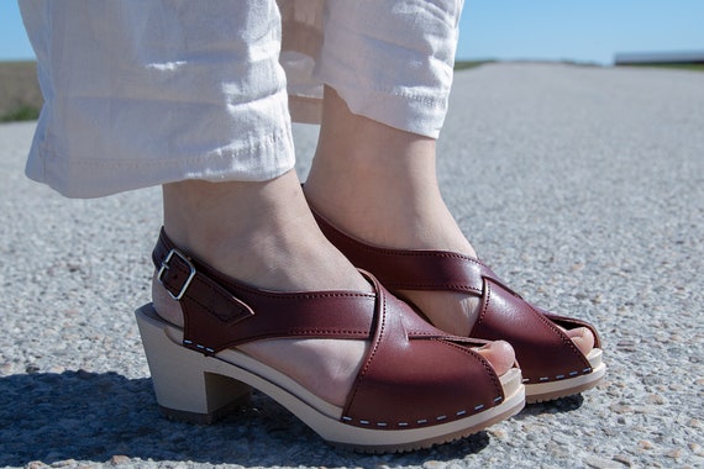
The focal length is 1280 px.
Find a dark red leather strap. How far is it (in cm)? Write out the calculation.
Location: (253, 306)
Edge pixels: (164, 286), (369, 328)
Span in the image = √((369 - 164)² + (328 - 286)²) = 209 px
True span ≈ 13.3 cm
Depth = focal length × true span / span in the image = 1280 × 13.3 / 209 = 81.5 cm
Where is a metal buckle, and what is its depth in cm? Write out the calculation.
Location: (168, 267)
Edge pixels: (172, 249), (179, 299)
Span in the image = √((179 - 172)² + (299 - 249)²) = 50 px
True span ≈ 3.3 cm
Depth = focal length × true span / span in the image = 1280 × 3.3 / 50 = 84.5 cm
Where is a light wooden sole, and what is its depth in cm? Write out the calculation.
Location: (240, 374)
Edge pixels: (151, 367), (518, 411)
Span in the image = √((518 - 151)² + (411 - 367)²) = 370 px
True span ≈ 24.2 cm
Depth = focal length × true span / span in the image = 1280 × 24.2 / 370 = 83.7 cm
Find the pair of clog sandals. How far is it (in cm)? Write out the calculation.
Location: (395, 359)
Edge pixels: (140, 330), (603, 363)
Span in the image = √((603 - 140)² + (363 - 330)²) = 464 px
True span ≈ 29.7 cm
Depth = focal length × true span / span in the image = 1280 × 29.7 / 464 = 81.9 cm
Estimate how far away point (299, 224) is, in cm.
82.7
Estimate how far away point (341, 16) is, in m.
0.88
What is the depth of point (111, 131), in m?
0.76
